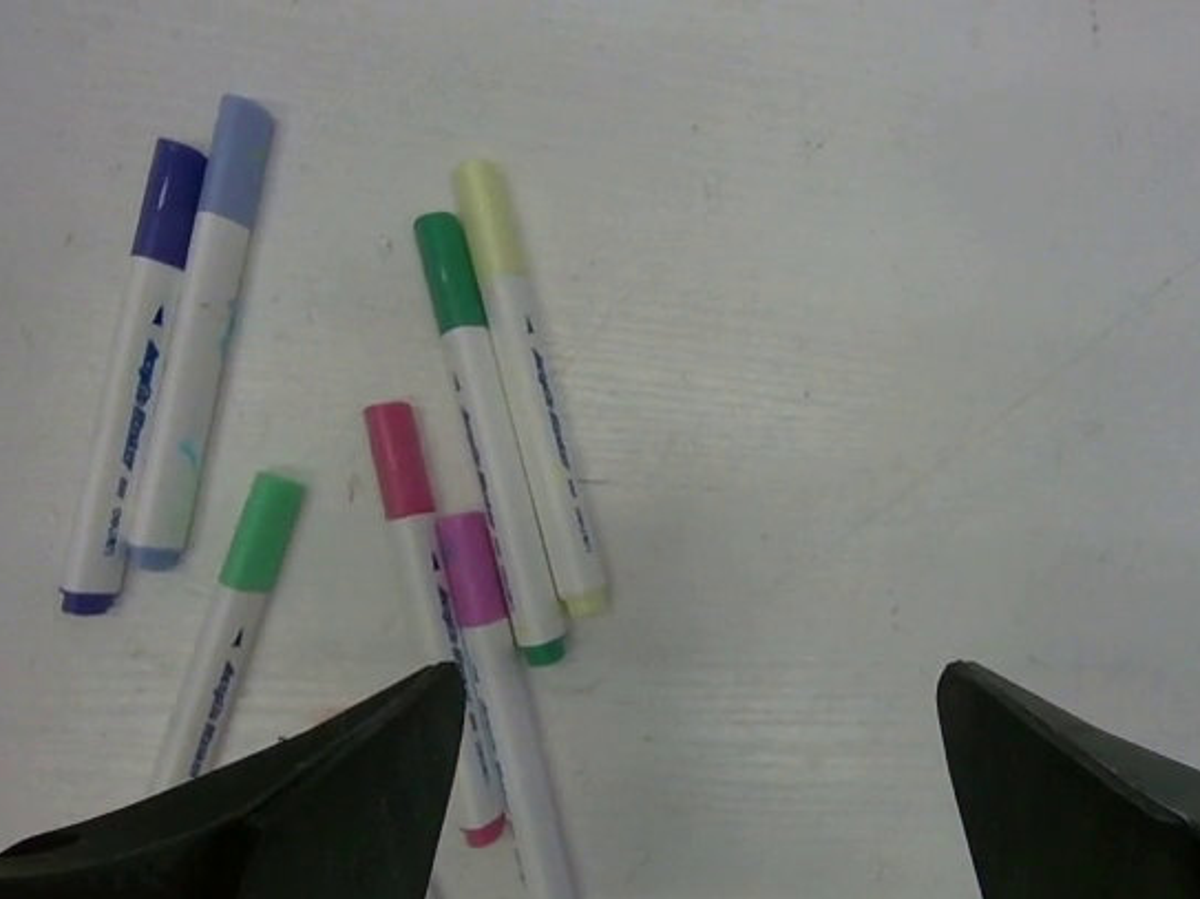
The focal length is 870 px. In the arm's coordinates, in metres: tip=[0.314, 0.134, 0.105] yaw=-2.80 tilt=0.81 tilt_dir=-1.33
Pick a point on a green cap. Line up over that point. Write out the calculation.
Green cap: at (275, 498)
Where the gripper would land: (666, 582)
Error right in the image ~ -0.102 m
Error up in the image ~ 0.024 m
Image right, in the arm's axes = (cos(yaw), sin(yaw)) = (cos(-2.80), sin(-2.80)) = (-0.942, -0.335)
Image up, in the arm's axes = (-sin(yaw), cos(yaw)) = (0.335, -0.942)
Move = error right * image right + error up * image up = -0.102 * (-0.942, -0.335) + 0.024 * (0.335, -0.942) = (0.104, 0.012) m
Goal = tip + move = (0.314, 0.134) + (0.104, 0.012) = (0.418, 0.146) m
Distance to move = sqrt(0.104**2 + 0.012**2) = 0.105 m
Already lined up (within 0.02 m)? 0.105 >= 0.02, so no
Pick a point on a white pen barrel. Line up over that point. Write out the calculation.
White pen barrel: at (235, 612)
Where the gripper would land: (666, 582)
Error right in the image ~ -0.114 m
Error up in the image ~ -0.006 m
Image right, in the arm's axes = (cos(yaw), sin(yaw)) = (cos(-2.80), sin(-2.80)) = (-0.942, -0.335)
Image up, in the arm's axes = (-sin(yaw), cos(yaw)) = (0.335, -0.942)
Move = error right * image right + error up * image up = -0.114 * (-0.942, -0.335) + (-0.006) * (0.335, -0.942) = (0.105, 0.044) m
Goal = tip + move = (0.314, 0.134) + (0.105, 0.044) = (0.419, 0.178) m
Distance to move = sqrt(0.105**2 + 0.044**2) = 0.114 m
Already lined up (within 0.02 m)? 0.114 >= 0.02, so no
